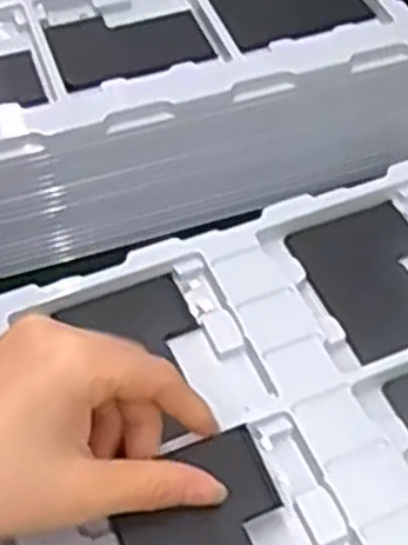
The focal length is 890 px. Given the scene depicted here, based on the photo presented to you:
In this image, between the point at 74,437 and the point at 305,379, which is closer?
the point at 74,437

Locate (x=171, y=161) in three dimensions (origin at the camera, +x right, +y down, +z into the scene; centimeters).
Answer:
(-1.8, -6.2, 49.4)

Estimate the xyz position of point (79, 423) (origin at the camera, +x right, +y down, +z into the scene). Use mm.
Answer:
(-45, 54, 321)

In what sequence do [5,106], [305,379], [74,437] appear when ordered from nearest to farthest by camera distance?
[74,437], [305,379], [5,106]

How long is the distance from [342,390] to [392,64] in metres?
0.20

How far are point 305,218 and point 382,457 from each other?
141 mm

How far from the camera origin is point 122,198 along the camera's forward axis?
507 millimetres

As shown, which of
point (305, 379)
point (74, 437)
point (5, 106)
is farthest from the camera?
point (5, 106)

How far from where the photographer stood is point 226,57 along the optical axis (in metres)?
0.50

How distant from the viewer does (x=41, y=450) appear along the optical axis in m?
0.32

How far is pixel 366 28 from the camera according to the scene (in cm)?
50.8

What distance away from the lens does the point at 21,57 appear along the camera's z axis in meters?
0.50

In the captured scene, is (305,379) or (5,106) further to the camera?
(5,106)

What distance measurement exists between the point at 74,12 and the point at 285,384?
27.2 cm

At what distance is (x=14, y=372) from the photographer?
0.32 metres

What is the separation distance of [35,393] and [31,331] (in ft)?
0.08

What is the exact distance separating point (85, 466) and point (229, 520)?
64 millimetres

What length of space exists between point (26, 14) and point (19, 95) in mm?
77

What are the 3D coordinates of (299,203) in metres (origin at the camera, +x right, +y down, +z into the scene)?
(0.050, -0.036, 0.464)

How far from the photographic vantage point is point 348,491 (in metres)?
0.36

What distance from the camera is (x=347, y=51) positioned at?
48.9 cm

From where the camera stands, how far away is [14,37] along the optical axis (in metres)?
0.52
